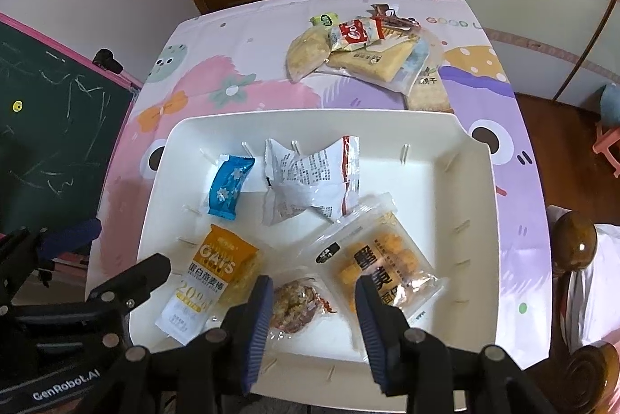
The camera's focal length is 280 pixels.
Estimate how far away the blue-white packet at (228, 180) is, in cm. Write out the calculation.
Physical size ≈ 7.4 cm
Opposite edges: (216, 215), (237, 156)
Size in the image = √((237 - 216)² + (215 - 156)²) = 63 px
Distance = focal length · physical size / size in the image = 280 · 7.4 / 63 = 32.9 cm
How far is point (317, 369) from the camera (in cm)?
23.4
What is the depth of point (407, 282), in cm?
22.3
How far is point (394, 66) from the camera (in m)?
0.305
